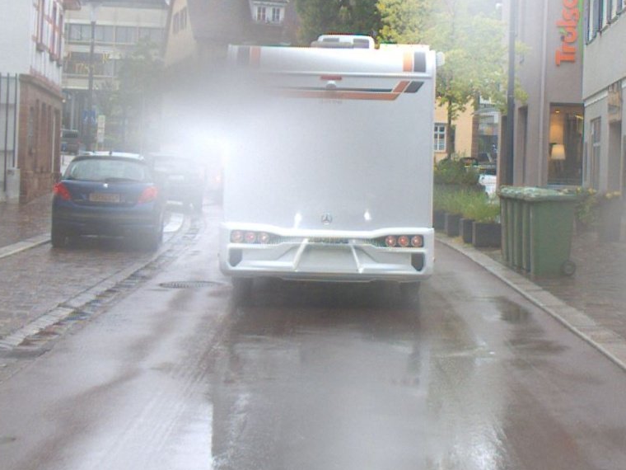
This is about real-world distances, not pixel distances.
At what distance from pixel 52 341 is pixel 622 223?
1574 cm

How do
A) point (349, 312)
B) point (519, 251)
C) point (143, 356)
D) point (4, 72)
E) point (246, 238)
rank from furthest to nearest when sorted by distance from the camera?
point (4, 72)
point (519, 251)
point (349, 312)
point (246, 238)
point (143, 356)

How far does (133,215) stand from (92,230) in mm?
1076

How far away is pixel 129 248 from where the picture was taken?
21.2 metres

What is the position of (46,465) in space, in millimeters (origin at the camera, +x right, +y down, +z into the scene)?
(-1318, 1083, 6735)

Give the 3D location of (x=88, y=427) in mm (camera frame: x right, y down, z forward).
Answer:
(-1256, 1023, 7600)

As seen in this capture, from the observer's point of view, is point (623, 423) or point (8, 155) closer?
point (623, 423)

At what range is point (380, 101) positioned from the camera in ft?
44.5

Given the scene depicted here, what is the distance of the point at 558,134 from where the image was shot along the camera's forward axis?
155ft

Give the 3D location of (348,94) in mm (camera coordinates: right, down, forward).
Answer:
(369, -1369, 13520)

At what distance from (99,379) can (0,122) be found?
25.3 metres

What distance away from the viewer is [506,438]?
745cm

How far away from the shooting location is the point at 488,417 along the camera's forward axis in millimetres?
7984

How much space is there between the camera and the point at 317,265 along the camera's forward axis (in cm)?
1354

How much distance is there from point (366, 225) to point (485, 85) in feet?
54.7

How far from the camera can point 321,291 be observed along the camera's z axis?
13.6 m

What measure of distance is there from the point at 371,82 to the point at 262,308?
2.46 meters

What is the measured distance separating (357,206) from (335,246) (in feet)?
1.48

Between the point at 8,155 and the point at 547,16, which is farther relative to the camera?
the point at 547,16

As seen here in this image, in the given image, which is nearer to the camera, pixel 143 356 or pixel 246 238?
pixel 143 356

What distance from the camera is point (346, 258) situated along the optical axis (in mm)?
13604

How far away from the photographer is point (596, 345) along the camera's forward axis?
1096cm

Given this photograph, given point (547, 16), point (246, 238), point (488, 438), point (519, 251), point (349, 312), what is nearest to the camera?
point (488, 438)
